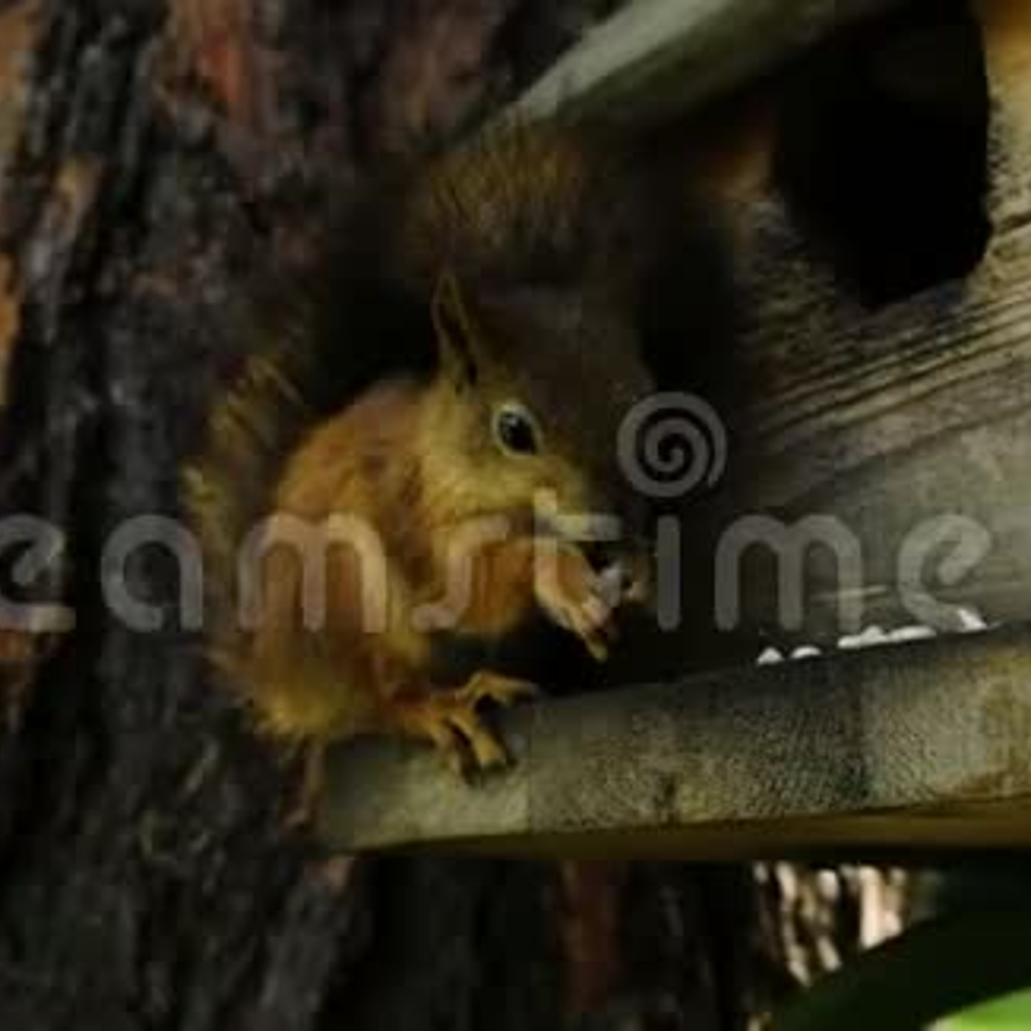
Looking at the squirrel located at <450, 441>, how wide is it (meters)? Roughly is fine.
Around 0.11m across.

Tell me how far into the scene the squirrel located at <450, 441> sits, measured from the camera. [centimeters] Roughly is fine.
The depth is 80cm.

